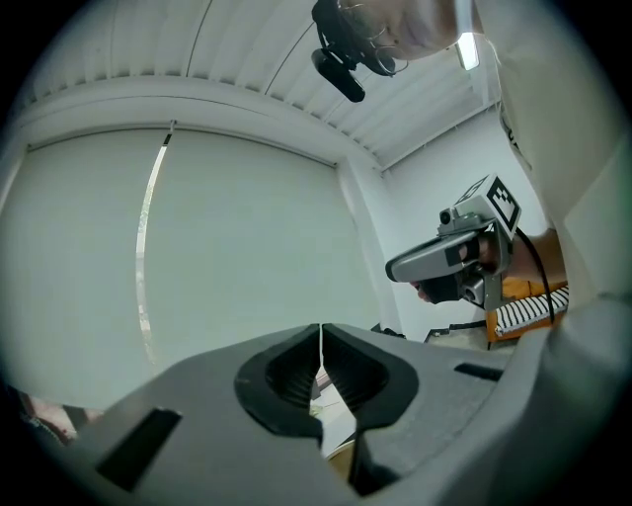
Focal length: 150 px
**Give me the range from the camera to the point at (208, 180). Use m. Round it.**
0.8 m

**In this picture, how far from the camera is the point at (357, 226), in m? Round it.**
1.7 m

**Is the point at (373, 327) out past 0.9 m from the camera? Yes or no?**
yes

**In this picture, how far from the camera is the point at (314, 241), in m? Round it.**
1.3 m

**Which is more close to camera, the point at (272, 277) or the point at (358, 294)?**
the point at (272, 277)

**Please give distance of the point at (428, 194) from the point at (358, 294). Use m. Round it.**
1.8 m

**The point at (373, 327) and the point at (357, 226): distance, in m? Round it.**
1.1 m

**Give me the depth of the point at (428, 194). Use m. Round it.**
1.8 m

